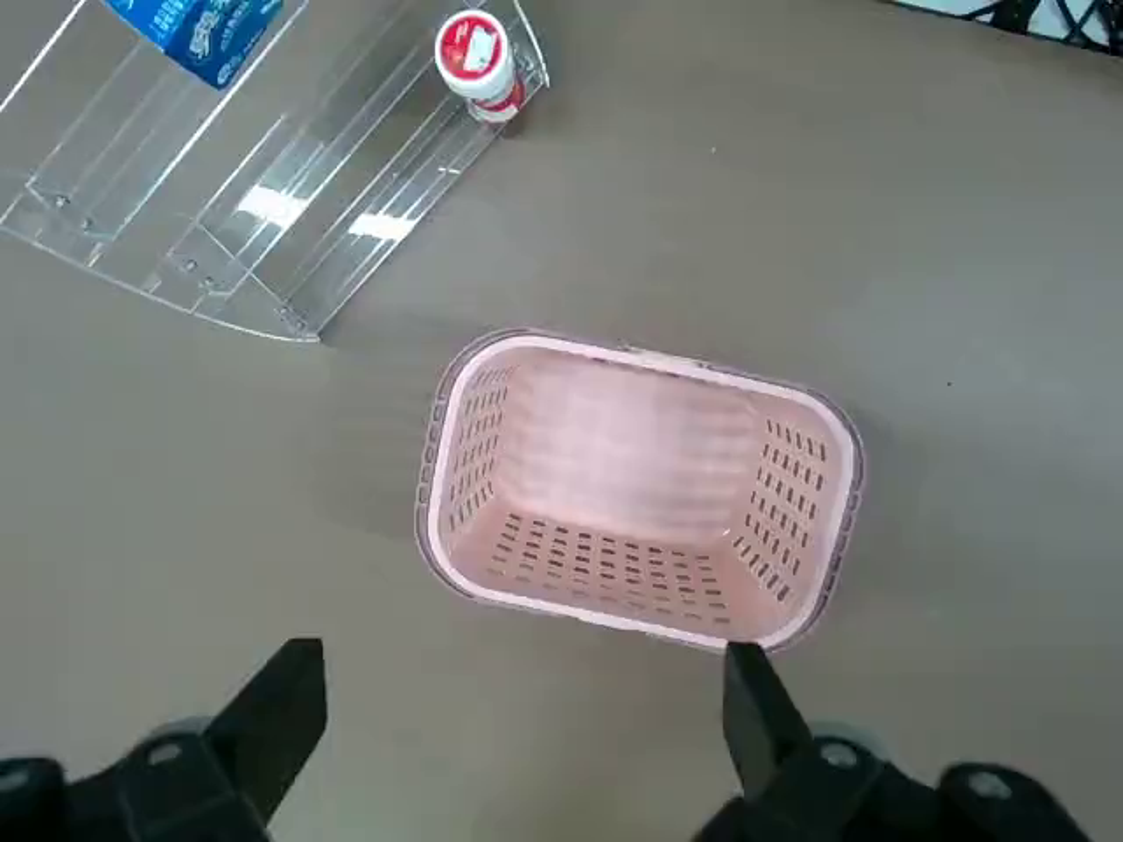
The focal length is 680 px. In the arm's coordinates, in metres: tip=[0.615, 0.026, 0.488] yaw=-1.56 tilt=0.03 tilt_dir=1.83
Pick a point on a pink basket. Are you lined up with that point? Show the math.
Pink basket: at (632, 360)
Where the gripper would land: (577, 416)
Offset right in the picture: about 0.042 m
Offset up in the picture: about 0.057 m
Picture right, in the arm's axes = (cos(yaw), sin(yaw)) = (cos(-1.56), sin(-1.56)) = (0.011, -1.000)
Picture up, in the arm's axes = (-sin(yaw), cos(yaw)) = (1.000, 0.011)
Move = offset right * picture right + offset up * picture up = 0.042 * (0.011, -1.000) + 0.057 * (1.000, 0.011) = (0.057, -0.041) m
New position = tip + move = (0.615, 0.026) + (0.057, -0.041) = (0.672, -0.015) m
Distance to move = sqrt(0.057^2 + (-0.041)^2) = 0.070 m
Lined up (within 0.02 m)? 0.070 >= 0.02, so no
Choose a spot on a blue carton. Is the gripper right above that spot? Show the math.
Blue carton: at (193, 27)
Where the gripper would land: (577, 416)
Offset right in the picture: about -0.203 m
Offset up in the picture: about 0.242 m
Picture right, in the arm's axes = (cos(yaw), sin(yaw)) = (cos(-1.56), sin(-1.56)) = (0.011, -1.000)
Picture up, in the arm's axes = (-sin(yaw), cos(yaw)) = (1.000, 0.011)
Move = offset right * picture right + offset up * picture up = -0.203 * (0.011, -1.000) + 0.242 * (1.000, 0.011) = (0.240, 0.206) m
New position = tip + move = (0.615, 0.026) + (0.240, 0.206) = (0.855, 0.232) m
Distance to move = sqrt(0.240^2 + 0.206^2) = 0.316 m
Lined up (within 0.02 m)? 0.316 >= 0.02, so no
